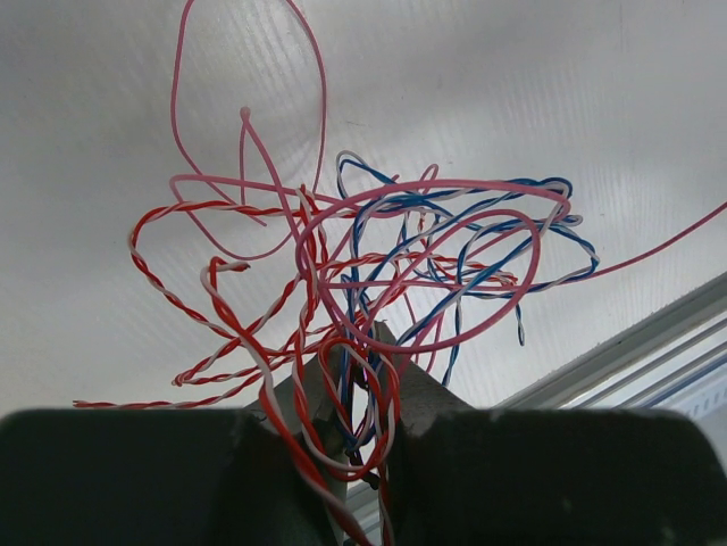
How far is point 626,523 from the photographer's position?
0.091 feet

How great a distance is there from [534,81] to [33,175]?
19.7cm

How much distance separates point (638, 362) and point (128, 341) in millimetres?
339

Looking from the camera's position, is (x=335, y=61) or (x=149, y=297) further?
(x=149, y=297)

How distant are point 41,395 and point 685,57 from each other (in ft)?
1.09

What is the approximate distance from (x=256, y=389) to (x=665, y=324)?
289 mm

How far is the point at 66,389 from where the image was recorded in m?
0.20

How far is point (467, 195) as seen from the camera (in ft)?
0.67

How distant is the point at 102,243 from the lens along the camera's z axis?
0.559 ft

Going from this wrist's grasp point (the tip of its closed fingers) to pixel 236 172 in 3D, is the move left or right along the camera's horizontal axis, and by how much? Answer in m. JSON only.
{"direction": "left", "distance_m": 0.042}

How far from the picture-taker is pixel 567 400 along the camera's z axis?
0.32m

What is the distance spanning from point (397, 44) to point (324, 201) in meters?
0.07

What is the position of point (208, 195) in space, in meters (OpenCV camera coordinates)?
(-0.054, -0.035, 0.172)

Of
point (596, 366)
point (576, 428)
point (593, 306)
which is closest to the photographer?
point (576, 428)

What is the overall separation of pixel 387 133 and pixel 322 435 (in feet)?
0.45

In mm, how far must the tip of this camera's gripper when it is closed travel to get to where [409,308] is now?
87

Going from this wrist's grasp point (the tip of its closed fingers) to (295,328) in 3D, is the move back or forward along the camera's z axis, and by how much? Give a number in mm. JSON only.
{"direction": "forward", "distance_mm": 66}

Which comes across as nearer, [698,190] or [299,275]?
[299,275]

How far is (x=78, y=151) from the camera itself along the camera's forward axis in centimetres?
15.3

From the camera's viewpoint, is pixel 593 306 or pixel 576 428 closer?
pixel 576 428

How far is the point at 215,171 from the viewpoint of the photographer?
0.555 feet

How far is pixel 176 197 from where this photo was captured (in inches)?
6.69

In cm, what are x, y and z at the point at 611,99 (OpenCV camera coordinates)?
(12.4, -8.8, 20.4)

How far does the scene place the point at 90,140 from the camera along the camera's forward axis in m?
0.15

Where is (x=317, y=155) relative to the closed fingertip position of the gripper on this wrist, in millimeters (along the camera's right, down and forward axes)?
(-11, -69, 28)

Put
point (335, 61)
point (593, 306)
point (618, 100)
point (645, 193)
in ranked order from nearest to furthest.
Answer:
point (335, 61) → point (618, 100) → point (645, 193) → point (593, 306)

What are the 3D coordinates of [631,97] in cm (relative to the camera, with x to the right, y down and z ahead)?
(13.5, -9.0, 20.7)
